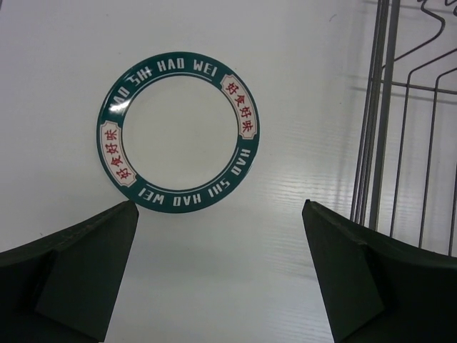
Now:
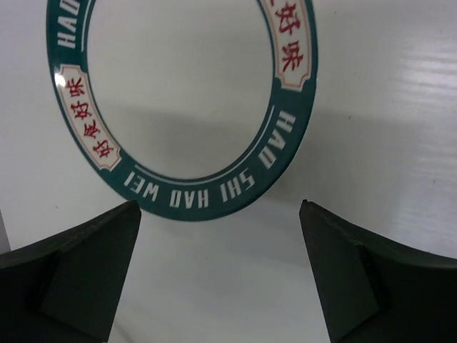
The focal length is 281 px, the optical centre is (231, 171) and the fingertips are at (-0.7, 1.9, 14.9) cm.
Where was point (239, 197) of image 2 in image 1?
[221, 193]
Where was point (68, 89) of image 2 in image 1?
[106, 135]
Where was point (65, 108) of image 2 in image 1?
[101, 146]
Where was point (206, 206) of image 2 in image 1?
[199, 202]
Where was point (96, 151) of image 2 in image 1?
[118, 174]
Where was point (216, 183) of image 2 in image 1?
[205, 189]
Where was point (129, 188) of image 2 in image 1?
[142, 197]
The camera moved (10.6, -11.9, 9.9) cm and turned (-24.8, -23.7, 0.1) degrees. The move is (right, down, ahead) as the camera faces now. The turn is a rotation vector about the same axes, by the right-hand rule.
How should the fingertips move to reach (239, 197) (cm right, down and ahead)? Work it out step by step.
Match in image 1: (221, 193)
Lens distortion: small
With the camera's turn undone = (221, 193) rotated by (24.8, 23.7, -0.1) degrees = (348, 62)
Shift in y = 62 − 197 = -135 px
Pixels from centre = 62 − 171 = -109 px
Depth = (focal length × move down − pixels from centre × move ahead) ÷ shift = (281 × (-11.9) − (-109) × 9.9) ÷ (-135) = (-3343.9 − (-1079.1)) ÷ (-135) = -2264.8 ÷ (-135) = 16.8 cm
Right of the camera = (x − centre x) × depth ÷ focal length = (239 − 231) × 16.8 ÷ 281 = 0.5 cm
Down from the camera = (y − centre y) × depth ÷ focal length = (197 − 171) × 16.8 ÷ 281 = 1.6 cm
From the fingertips = (right, down, depth) − fingertips = (0.5, 1.6, 16.8) − (-0.7, 1.9, 14.9) = (1.2, -0.3, 1.9) cm
Between the fingers? maybe
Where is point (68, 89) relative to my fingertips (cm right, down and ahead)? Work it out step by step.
Match in image 1: (106, 135)
Lens distortion: small
With the camera's turn undone = (106, 135) rotated by (24.8, 23.7, -0.1) degrees = (222, 4)
Shift in x = 222 − 68 = 154 px
Pixels from centre = 222 − 231 = -9 px
Depth = (focal length × move right − pixels from centre × move ahead) ÷ shift = (281 × 10.6 − (-9) × 9.9) ÷ 154 = (2978.6 − (-89.1)) ÷ 154 = 3067.7 ÷ 154 = 19.9 cm
Right of the camera ≈ -11.7 cm
Down from the camera ≈ -5.9 cm
From the fingertips = (right, down, depth) − fingertips = (-11.7, -5.9, 19.9) − (-0.7, 1.9, 14.9) = (-11.0, -7.8, 5.0) cm
Between the fingers? no
